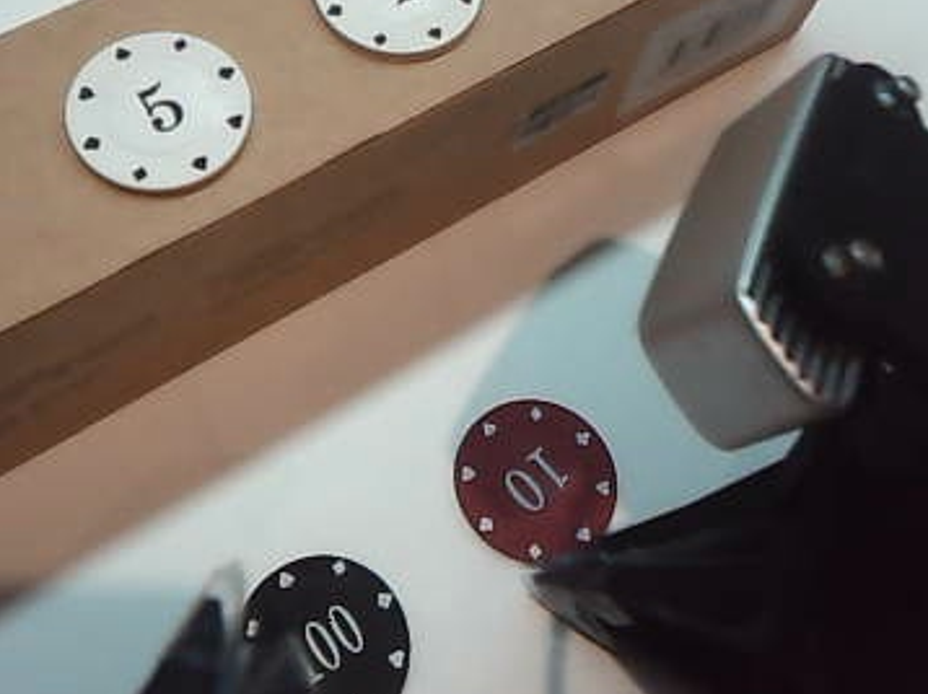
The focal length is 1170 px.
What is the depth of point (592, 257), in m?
0.310
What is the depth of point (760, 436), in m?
0.172
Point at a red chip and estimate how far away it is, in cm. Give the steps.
Position in the image: (530, 462)
Endpoints: (460, 507), (608, 452)
Size in the image = sqrt((608 - 460)**2 + (507 - 452)**2) = 158 px
Physical size ~ 3.9 cm
Depth = focal length * physical size / size in the image = 1170 * 3.9 / 158 = 28.9 cm
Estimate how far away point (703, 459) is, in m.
0.286
